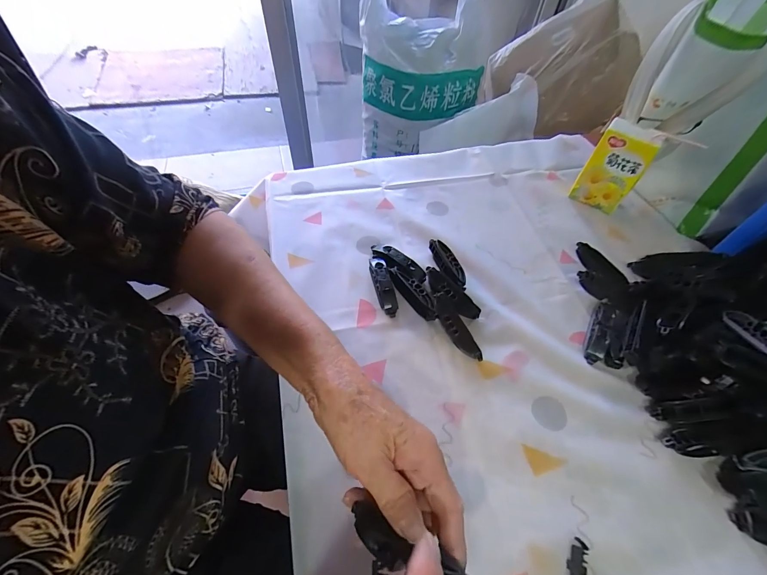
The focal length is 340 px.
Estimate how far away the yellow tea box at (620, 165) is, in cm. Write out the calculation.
Opposite edges: (640, 127), (591, 206)
Actual size ≈ 12.8 cm
Size in pixels = sqrt((640 - 591)^2 + (206 - 127)^2) = 93 px
Distance from the camera = focal length * actual size / size in pixels = 340 * 12.8 / 93 = 46.8 cm
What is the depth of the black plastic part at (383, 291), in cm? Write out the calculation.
Opposite edges: (375, 257), (393, 317)
Actual size ≈ 7.2 cm
Size in pixels = sqrt((393 - 375)^2 + (317 - 257)^2) = 63 px
Distance from the camera = focal length * actual size / size in pixels = 340 * 7.2 / 63 = 38.9 cm
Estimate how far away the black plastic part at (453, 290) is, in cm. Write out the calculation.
Opposite edges: (426, 274), (479, 315)
Actual size ≈ 7.6 cm
Size in pixels = sqrt((479 - 426)^2 + (315 - 274)^2) = 67 px
Distance from the camera = focal length * actual size / size in pixels = 340 * 7.6 / 67 = 38.6 cm
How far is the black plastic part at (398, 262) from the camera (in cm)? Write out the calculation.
Opposite edges: (372, 246), (425, 280)
Actual size ≈ 7.7 cm
Size in pixels = sqrt((425 - 372)^2 + (280 - 246)^2) = 63 px
Distance from the camera = focal length * actual size / size in pixels = 340 * 7.7 / 63 = 41.6 cm
